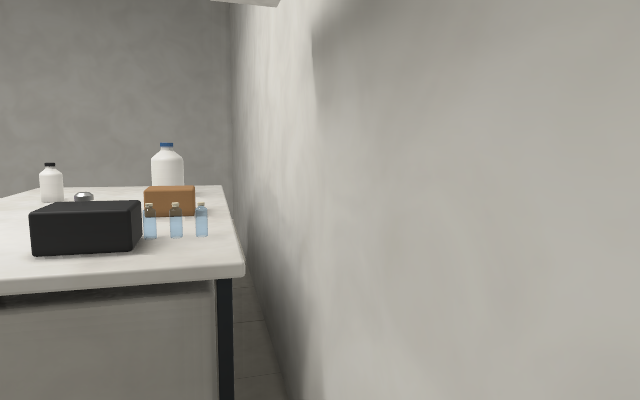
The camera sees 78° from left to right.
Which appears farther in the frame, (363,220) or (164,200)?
(164,200)

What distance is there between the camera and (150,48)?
16.894 ft

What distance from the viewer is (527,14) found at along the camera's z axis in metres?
0.40

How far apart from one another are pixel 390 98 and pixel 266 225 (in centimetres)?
170.9

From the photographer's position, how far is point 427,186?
1.946 feet

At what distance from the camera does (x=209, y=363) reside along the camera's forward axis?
4.459 ft

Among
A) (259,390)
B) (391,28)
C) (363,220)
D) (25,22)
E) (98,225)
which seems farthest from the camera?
(25,22)

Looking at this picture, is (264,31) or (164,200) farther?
(264,31)

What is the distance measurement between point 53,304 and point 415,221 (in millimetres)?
1174

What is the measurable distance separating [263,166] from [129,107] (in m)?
3.69

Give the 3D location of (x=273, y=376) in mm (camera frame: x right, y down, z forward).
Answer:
(-228, 864, 1921)

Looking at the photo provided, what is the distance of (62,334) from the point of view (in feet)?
4.00

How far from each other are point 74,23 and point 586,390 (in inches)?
239.43

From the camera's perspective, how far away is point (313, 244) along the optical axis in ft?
4.15

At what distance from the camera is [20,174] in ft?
16.27

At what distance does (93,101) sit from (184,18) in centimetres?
160.6

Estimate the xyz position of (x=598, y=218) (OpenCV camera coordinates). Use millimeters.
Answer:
(236, 16, 333)

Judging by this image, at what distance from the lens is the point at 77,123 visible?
16.562 ft

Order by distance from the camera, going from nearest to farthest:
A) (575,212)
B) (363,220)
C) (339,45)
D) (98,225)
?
(575,212)
(363,220)
(339,45)
(98,225)

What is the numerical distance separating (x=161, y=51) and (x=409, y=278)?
215.63 inches

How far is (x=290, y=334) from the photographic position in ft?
5.51

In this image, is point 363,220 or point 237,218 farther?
point 237,218

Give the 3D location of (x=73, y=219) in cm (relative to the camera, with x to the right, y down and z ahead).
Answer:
(-75.0, 5.9, 119.4)
